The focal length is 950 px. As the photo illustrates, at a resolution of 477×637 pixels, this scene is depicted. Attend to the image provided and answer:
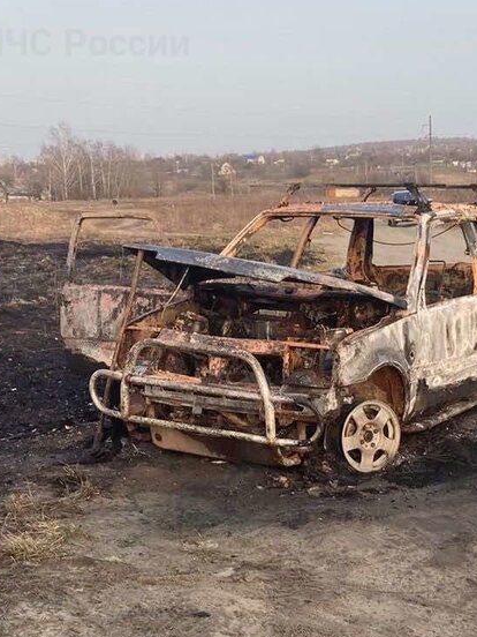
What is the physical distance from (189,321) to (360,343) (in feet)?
5.24

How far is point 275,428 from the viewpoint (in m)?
5.80

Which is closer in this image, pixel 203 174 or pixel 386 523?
pixel 386 523

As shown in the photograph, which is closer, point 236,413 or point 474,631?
point 474,631

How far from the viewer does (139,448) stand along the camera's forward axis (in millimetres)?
6855

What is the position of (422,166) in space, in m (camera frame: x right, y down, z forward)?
(10.50, -8.51, 55.26)

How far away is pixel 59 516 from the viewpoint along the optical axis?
5500mm

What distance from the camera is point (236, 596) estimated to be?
173 inches

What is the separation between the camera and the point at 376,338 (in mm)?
6094

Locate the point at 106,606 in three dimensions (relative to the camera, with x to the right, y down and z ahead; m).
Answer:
(-0.61, 1.32, 4.29)

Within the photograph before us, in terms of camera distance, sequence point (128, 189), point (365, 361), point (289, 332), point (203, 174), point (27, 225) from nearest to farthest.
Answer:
point (365, 361) < point (289, 332) < point (27, 225) < point (128, 189) < point (203, 174)

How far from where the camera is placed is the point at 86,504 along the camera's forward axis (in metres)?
5.73

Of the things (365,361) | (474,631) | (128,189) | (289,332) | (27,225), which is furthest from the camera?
(128,189)

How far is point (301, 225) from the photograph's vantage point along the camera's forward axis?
372 inches

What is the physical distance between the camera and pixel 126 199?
56.6m

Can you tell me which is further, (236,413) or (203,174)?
(203,174)

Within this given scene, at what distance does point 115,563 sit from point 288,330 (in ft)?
9.23

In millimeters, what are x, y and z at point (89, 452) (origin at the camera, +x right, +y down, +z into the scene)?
(-1065, 964, 6827)

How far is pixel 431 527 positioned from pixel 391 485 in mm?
782

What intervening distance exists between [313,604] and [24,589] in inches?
54.3

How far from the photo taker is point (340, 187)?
804cm

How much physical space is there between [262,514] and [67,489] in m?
1.30

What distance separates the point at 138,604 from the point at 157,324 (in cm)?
280
